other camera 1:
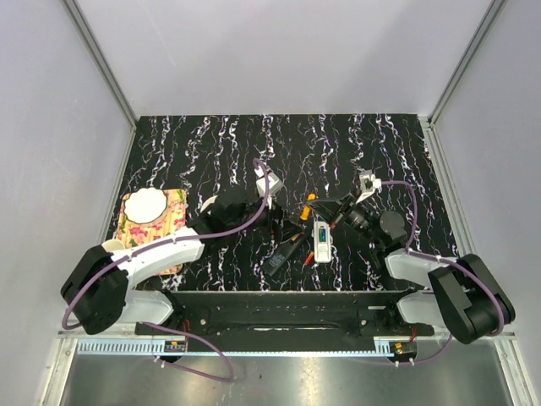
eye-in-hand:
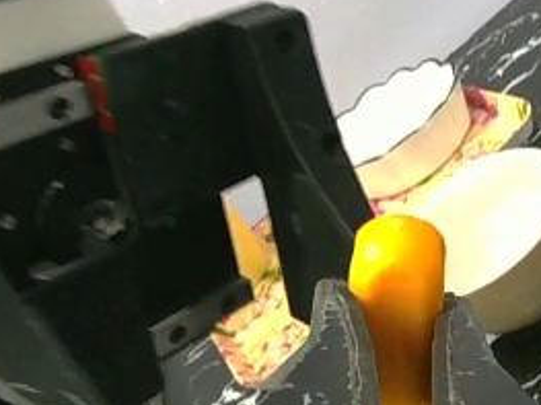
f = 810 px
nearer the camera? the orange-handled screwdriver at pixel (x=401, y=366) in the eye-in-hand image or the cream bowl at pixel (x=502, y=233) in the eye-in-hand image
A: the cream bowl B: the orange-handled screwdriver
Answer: B: the orange-handled screwdriver
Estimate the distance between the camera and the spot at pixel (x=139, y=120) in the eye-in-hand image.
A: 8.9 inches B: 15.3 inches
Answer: A: 8.9 inches
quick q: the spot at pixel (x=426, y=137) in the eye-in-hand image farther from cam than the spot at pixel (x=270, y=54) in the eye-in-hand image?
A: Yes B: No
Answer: A: Yes
